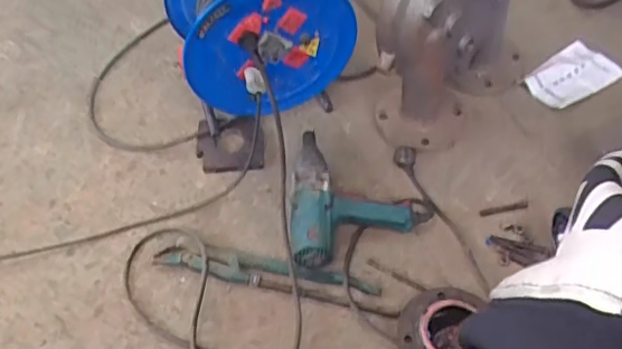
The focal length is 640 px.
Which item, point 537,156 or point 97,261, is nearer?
point 97,261

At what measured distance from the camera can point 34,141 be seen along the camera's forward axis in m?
1.269

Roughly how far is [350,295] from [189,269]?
0.275m

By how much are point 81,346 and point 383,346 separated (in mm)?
469

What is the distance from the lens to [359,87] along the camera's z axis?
1.335 m

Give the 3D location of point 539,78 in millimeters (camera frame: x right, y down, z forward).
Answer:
(484, -202, 1350)

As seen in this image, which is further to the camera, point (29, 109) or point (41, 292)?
point (29, 109)

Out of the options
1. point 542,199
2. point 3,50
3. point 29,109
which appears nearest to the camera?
point 542,199

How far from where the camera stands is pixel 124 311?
3.391 feet

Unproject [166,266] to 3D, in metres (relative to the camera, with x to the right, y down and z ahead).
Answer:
(-0.243, 0.155, 1.068)

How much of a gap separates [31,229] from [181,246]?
28.7 centimetres

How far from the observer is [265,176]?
1.200 metres

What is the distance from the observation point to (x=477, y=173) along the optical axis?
1155 millimetres

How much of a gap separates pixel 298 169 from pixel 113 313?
386mm

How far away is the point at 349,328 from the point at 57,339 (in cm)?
45.8

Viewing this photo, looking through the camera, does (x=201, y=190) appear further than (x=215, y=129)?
No

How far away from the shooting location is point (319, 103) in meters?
1.283

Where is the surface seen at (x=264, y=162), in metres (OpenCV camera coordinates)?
(-0.089, -0.023, 1.225)

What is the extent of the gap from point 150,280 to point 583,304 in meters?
0.983

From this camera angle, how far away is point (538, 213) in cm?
113.6

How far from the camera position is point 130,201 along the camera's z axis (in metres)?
1.171

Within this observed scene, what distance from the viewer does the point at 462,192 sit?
116.6 centimetres

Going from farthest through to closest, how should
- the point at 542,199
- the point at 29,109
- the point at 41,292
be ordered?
the point at 29,109 → the point at 542,199 → the point at 41,292
